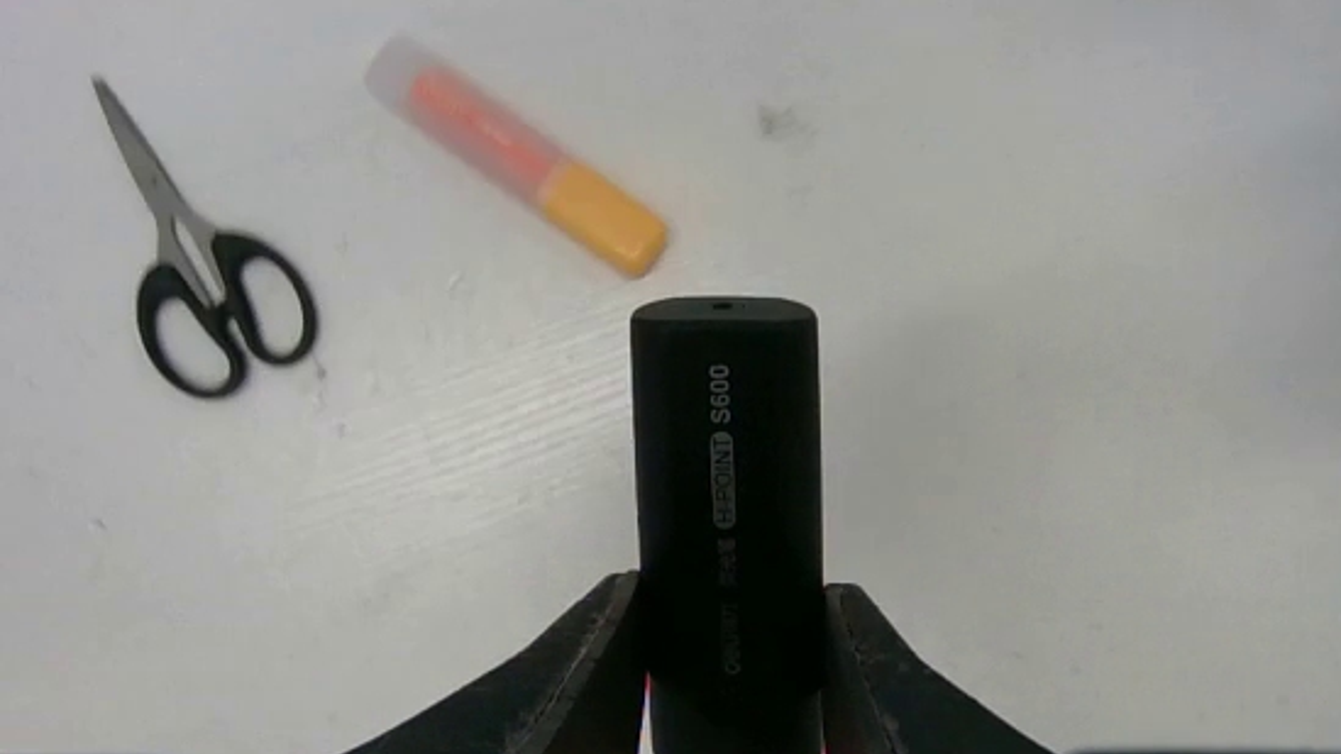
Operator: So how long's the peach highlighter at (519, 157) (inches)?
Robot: ~4.9 in
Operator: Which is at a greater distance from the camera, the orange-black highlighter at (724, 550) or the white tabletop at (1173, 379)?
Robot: the white tabletop
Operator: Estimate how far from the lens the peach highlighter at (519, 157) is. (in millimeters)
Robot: ~341 mm
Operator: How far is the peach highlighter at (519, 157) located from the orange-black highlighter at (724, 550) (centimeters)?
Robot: ~26.0 cm
